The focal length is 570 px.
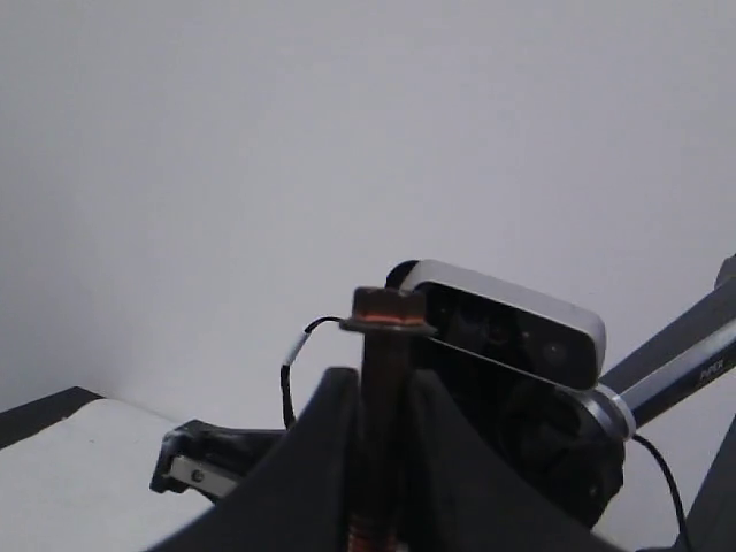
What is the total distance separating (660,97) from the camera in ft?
1.881

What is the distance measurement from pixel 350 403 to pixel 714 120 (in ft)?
1.970

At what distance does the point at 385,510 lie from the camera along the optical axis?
0.108 meters

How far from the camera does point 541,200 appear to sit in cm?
61.5

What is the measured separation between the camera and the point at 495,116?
61.7cm

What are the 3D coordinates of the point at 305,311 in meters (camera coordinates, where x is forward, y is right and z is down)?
(0.737, -0.083, 0.078)

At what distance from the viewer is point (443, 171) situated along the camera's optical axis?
2.119 feet

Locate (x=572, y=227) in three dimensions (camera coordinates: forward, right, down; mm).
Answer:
(611, 217, -26)

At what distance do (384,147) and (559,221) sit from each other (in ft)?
0.705

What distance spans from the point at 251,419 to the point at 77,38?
1.837 feet

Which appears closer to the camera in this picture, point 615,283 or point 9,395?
point 615,283

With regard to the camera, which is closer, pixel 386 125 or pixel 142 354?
pixel 386 125

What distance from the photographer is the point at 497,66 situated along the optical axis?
24.13 inches

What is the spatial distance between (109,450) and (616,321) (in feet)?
1.929

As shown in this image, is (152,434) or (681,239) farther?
(152,434)

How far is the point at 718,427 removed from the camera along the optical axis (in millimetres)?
594

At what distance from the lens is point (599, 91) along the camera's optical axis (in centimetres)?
58.6

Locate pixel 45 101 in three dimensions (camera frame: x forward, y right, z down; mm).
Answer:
(776, -438, -202)

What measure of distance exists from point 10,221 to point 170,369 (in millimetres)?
304

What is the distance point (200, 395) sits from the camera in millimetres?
789

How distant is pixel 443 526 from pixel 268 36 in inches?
27.72
